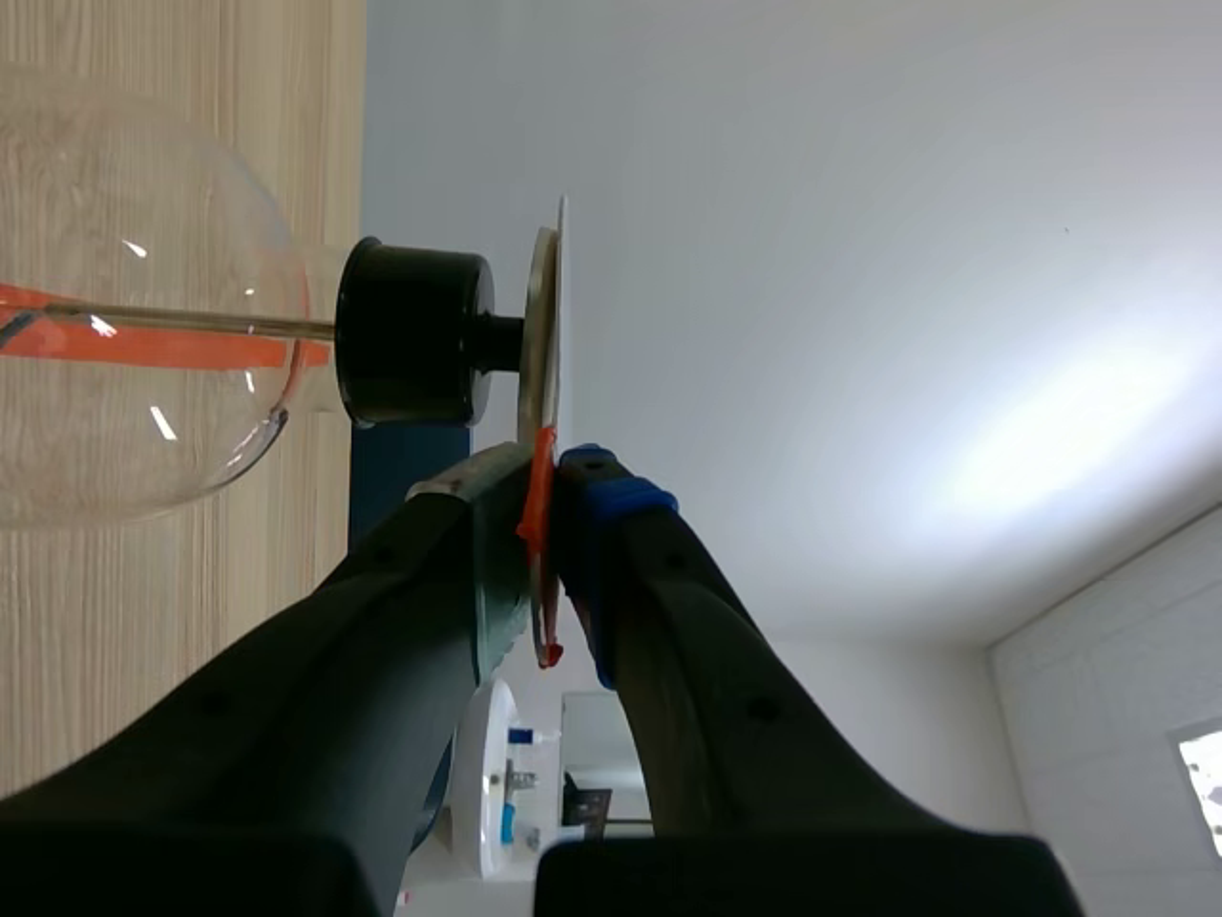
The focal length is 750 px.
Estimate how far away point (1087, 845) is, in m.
2.287
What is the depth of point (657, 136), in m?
1.028
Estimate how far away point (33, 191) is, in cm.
12.3
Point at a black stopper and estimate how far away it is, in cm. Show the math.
Location: (422, 339)
Edge pixels: (427, 422), (430, 250)
Size in the image = √((430 - 427)² + (422 - 250)²) = 172 px
True size ≈ 3.4 cm
Depth = focal length × true size / size in the image = 750 × 3.4 / 172 = 14.8 cm
